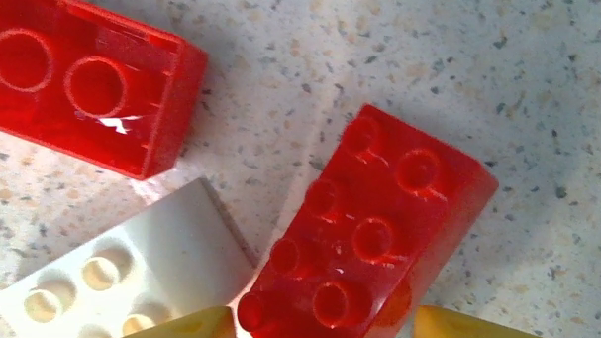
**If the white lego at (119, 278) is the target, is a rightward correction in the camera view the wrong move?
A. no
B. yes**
B

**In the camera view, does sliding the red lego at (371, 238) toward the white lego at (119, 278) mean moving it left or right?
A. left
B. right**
A

